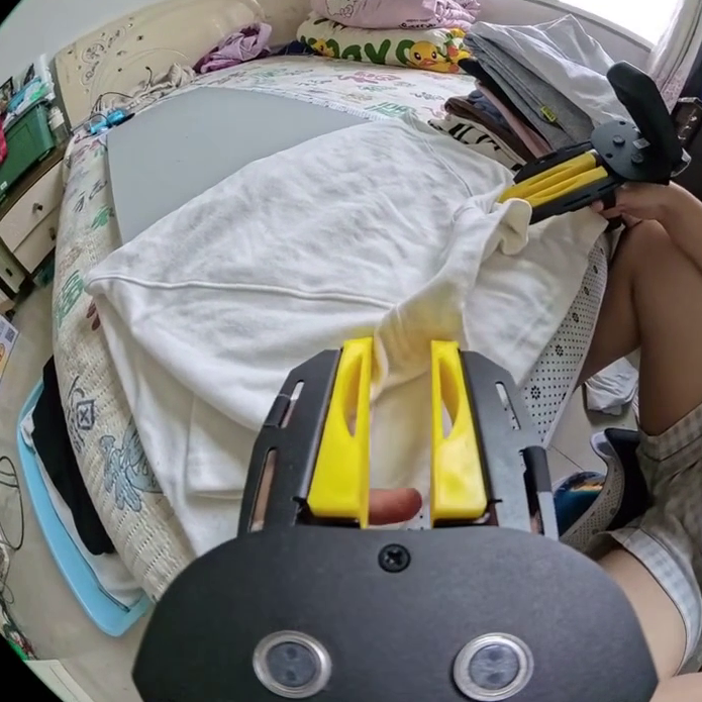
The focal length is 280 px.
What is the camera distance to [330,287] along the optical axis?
22.1 centimetres

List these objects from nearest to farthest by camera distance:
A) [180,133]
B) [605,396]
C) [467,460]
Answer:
[467,460]
[180,133]
[605,396]

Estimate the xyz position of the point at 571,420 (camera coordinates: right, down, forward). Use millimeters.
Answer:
(635, 219, 655)

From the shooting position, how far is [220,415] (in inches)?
6.99

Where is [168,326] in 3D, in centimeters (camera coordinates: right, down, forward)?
(-15.3, -1.8, 21.2)

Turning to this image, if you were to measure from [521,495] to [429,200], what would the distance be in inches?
11.83

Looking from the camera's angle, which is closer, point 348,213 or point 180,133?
point 348,213

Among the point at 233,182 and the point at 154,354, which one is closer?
the point at 154,354

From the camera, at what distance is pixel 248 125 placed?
43.1 cm

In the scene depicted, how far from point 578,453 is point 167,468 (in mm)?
913

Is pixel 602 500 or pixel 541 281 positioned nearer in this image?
pixel 541 281

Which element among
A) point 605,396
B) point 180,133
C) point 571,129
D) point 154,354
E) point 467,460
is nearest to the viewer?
point 467,460

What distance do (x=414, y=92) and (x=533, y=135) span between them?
0.451 metres

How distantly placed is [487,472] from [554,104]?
1.729 ft

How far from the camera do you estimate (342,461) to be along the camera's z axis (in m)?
0.075

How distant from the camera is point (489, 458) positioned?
67 mm

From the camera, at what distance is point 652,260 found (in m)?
0.229

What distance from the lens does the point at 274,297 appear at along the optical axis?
8.63 inches

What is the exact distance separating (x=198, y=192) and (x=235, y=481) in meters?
0.344

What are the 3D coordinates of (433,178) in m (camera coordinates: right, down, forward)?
(0.095, -0.212, 0.298)

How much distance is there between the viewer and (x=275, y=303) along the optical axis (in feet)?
0.709

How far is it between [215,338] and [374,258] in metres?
0.144

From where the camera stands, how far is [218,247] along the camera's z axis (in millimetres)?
248
